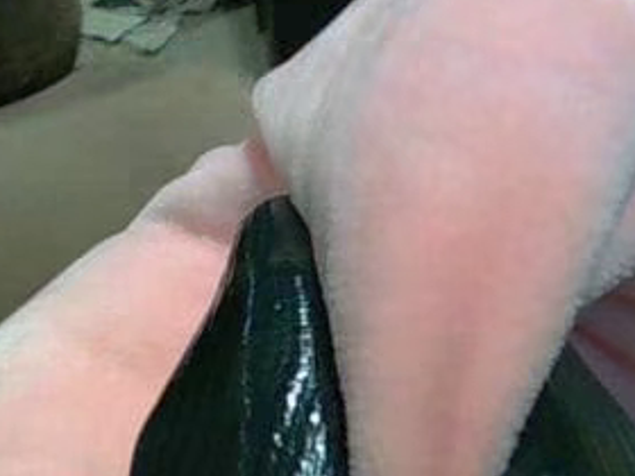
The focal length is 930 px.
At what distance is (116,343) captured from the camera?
0.126 m

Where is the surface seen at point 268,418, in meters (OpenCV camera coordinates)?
(-0.003, 0.012, 0.062)

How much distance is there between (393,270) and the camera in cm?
6.5

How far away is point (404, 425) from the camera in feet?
0.206

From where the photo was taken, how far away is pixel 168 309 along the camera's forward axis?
0.420 feet

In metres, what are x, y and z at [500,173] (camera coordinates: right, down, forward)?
(0.013, -0.005, 0.065)

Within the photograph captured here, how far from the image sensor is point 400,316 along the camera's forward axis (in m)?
0.064

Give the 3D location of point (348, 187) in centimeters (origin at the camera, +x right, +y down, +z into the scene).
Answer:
(0.2, -0.4, 6.9)

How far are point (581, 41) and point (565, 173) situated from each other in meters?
0.012

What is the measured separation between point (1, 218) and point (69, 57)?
271 mm

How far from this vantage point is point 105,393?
0.388 ft

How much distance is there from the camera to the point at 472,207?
6.4 cm

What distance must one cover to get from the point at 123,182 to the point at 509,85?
51.9cm

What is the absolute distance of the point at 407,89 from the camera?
70 millimetres

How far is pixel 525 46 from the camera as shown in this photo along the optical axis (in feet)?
0.227
